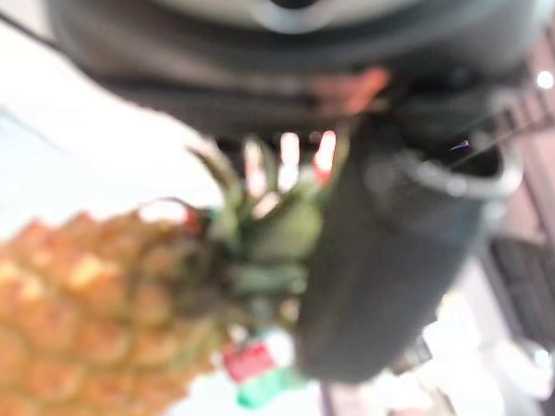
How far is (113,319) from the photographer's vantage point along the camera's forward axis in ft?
0.281

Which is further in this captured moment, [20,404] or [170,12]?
[20,404]

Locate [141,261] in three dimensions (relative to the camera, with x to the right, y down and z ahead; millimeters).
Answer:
(-44, 18, 91)

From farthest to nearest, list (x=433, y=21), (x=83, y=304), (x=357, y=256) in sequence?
1. (x=83, y=304)
2. (x=357, y=256)
3. (x=433, y=21)

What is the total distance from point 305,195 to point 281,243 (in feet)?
0.063

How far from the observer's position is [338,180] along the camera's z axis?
0.062 metres

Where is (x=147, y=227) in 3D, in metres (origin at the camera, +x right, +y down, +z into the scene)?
(-0.045, 0.007, 0.096)

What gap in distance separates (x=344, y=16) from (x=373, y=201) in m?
0.032

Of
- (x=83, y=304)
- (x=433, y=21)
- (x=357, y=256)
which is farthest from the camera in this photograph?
(x=83, y=304)

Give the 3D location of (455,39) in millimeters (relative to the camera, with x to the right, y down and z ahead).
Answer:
(27, -25, 40)

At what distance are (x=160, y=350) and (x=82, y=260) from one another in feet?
0.124

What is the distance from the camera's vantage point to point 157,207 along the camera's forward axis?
3.77 inches

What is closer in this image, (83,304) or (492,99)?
(492,99)

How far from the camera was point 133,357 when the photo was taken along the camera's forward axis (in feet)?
0.288

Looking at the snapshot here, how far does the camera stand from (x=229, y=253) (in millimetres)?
97

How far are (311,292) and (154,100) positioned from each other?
61mm

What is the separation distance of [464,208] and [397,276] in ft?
0.066

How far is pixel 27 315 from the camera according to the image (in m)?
0.081

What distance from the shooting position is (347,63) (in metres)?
0.045

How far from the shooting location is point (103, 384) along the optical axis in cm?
8.6

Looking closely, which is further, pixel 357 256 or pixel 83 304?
pixel 83 304

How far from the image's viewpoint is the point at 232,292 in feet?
0.316

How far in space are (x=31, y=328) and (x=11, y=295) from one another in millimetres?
11
